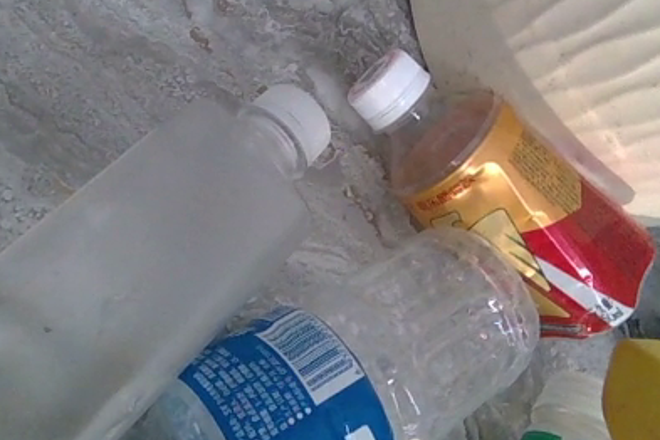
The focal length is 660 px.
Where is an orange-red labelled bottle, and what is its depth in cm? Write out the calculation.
Pixel: (506, 202)
Opposite edges: (364, 74), (627, 317)
Apparent size = sqrt((627 - 364)^2 + (317 - 74)^2) = 358 px
Real size ≈ 13.4 cm
Distance from the camera = focal length * real size / apparent size = 660 * 13.4 / 358 = 24.7 cm
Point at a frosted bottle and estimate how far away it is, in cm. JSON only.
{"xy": [121, 303], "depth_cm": 16.9}
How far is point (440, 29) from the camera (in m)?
0.297
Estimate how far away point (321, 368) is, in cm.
18.4
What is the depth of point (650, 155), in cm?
24.3
